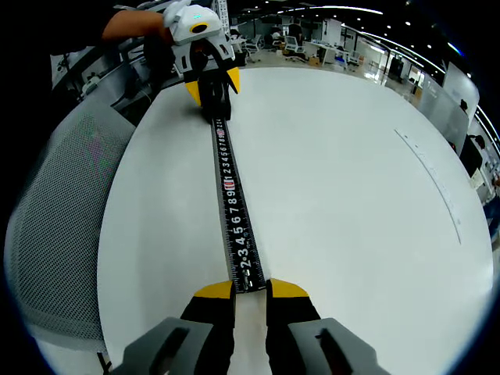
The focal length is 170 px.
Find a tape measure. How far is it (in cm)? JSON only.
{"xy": [247, 273], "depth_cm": 11.7}
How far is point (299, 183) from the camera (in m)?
0.17
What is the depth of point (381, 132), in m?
0.23
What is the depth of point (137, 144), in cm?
23.9
